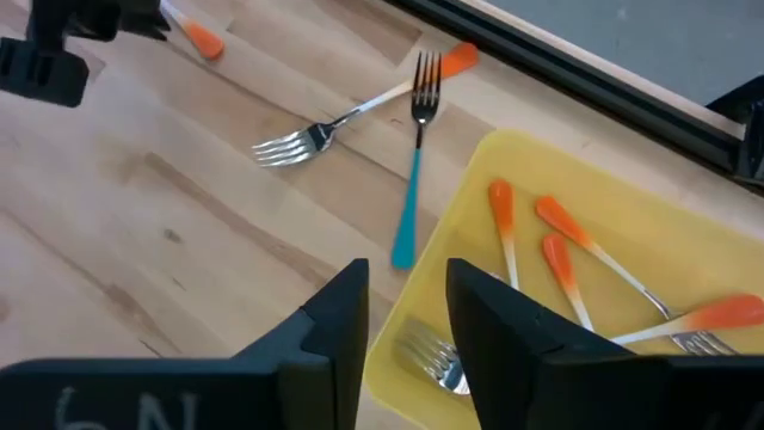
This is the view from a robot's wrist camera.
I need the distance between the fingertips and the yellow tray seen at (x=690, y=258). (in cm) Answer: 27.3
How far to the side of the end effector does the teal-handled fork seen at (x=425, y=91) lie, in cm? Count right as positive. Answer: 2.7
For a student exercise: find the displacement, in the gripper frame, from the fingertips to the orange-handled fork seen at (x=698, y=342). (in cm) Positive means right and up and forward. Answer: (21.0, -12.1, 12.4)
Please tell me the depth of the teal handle as seen from the camera. (in cm) Answer: 30.4
Looking at the wrist feed, should the fingers be moved up or down to point at the teal-handled fork seen at (x=425, y=91)? Answer: up
How far is the teal-handled fork seen at (x=425, y=91) in front of your fingers, counting only the direction they point, in cm? Answer: 24.5
